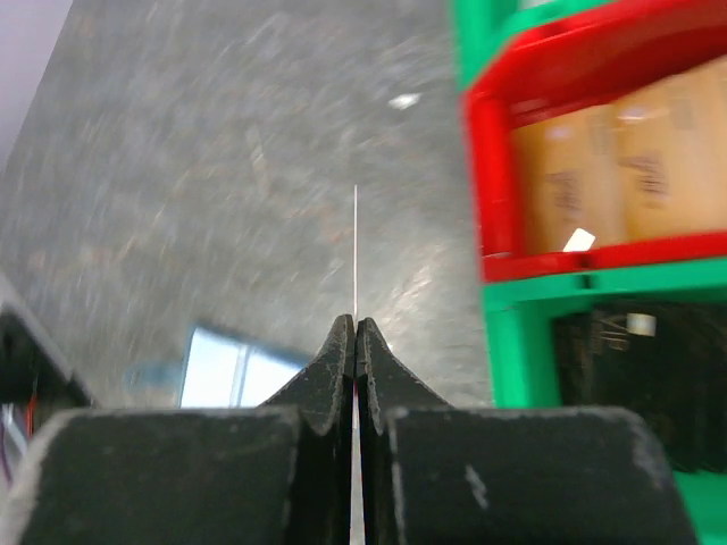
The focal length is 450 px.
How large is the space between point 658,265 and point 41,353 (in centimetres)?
59.4

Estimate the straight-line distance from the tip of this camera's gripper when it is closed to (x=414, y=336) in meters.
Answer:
0.174

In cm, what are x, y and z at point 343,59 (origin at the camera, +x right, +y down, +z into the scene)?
(-1.4, -17.2, 35.6)

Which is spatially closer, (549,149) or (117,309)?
(549,149)

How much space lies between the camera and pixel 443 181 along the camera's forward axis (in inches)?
12.34

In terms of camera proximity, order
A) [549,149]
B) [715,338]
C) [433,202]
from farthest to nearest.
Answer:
[433,202] → [549,149] → [715,338]

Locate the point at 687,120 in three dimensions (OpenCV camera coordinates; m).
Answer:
(0.172, -0.081, 0.232)

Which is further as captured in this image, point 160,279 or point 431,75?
point 160,279

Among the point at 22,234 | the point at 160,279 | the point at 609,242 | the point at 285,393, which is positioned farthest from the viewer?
the point at 22,234

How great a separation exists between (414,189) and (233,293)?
184 mm

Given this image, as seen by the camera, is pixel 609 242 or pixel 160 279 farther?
pixel 160 279

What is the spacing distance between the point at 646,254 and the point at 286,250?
0.847ft

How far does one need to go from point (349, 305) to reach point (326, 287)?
0.025 metres

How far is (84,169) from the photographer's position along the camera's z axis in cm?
50.1

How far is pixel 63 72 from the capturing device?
1.744ft

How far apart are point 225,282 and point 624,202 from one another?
31.2 cm

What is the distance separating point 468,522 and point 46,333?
61.8 cm

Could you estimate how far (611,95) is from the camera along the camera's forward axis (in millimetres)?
258

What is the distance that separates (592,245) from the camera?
25.9cm

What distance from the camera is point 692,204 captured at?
229 mm

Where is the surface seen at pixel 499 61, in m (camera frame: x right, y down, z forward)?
(0.073, -0.112, 0.233)

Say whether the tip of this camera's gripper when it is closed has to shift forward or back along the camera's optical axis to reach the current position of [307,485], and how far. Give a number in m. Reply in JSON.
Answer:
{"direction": "back", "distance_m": 0.105}

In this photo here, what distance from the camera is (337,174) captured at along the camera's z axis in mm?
352

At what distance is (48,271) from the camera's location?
0.521 m

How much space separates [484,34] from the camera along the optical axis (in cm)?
26.2

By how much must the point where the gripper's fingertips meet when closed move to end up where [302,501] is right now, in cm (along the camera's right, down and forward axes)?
(-0.3, 0.3, -10.9)

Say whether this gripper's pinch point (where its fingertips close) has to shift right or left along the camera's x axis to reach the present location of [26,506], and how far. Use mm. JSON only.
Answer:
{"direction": "left", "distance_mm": 21}
